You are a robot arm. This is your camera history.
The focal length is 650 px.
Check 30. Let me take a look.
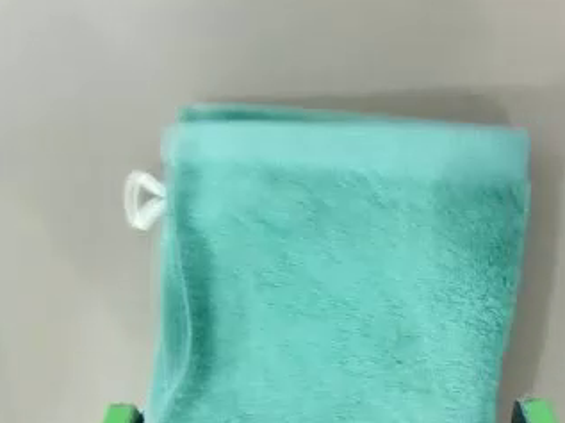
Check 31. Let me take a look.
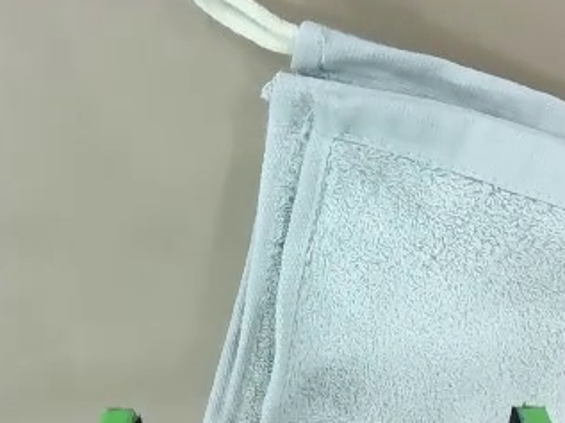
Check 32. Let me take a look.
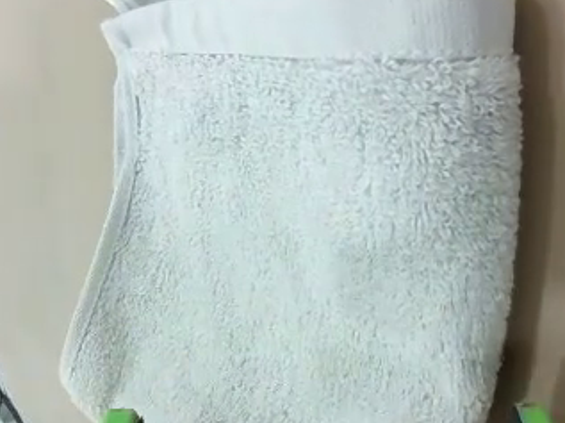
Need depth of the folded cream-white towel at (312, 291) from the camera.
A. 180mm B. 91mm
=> A. 180mm
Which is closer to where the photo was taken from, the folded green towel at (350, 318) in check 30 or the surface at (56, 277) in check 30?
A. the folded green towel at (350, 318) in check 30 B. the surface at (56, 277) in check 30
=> A. the folded green towel at (350, 318) in check 30
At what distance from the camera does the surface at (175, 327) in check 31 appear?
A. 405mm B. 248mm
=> B. 248mm
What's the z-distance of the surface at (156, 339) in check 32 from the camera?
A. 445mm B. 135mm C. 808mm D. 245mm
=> D. 245mm
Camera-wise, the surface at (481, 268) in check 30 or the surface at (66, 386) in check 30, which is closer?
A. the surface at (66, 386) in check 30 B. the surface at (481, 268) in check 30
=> B. the surface at (481, 268) in check 30
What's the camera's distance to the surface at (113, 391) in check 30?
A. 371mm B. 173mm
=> A. 371mm
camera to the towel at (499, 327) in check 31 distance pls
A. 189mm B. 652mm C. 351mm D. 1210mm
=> A. 189mm
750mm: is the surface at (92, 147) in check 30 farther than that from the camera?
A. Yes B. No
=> B. No
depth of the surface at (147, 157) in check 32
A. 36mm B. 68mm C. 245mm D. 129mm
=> C. 245mm
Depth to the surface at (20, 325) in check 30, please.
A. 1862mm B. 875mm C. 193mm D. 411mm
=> D. 411mm
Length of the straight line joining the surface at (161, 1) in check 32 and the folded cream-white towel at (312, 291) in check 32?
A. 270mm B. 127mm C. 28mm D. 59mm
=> B. 127mm
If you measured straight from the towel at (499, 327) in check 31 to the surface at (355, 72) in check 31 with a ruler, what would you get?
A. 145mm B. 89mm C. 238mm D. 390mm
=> B. 89mm
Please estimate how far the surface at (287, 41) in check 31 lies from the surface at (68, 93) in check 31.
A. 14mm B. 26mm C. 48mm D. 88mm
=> D. 88mm
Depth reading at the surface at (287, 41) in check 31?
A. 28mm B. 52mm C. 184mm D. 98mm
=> C. 184mm
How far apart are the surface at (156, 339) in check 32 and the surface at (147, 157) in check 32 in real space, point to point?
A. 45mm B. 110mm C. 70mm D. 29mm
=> C. 70mm
